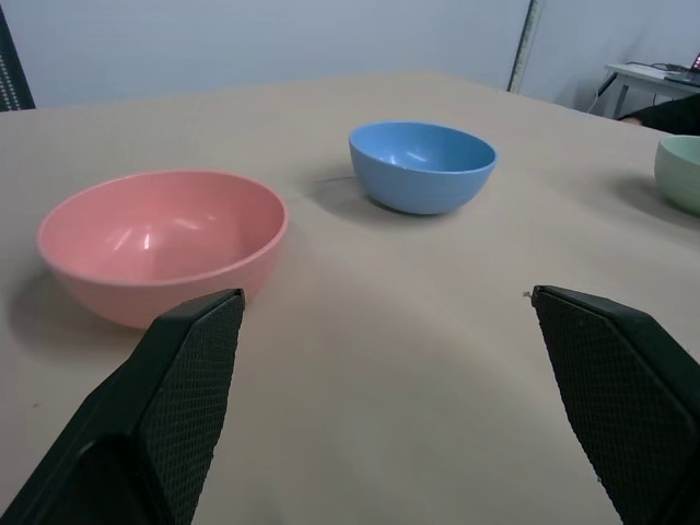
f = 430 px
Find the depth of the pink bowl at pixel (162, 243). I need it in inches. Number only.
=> 11.4
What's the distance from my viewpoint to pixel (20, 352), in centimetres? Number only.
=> 21.4
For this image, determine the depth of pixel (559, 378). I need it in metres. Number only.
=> 0.093
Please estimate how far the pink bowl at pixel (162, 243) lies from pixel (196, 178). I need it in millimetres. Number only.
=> 52
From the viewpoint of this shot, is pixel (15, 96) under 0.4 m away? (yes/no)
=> No.
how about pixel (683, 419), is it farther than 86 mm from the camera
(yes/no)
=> No.
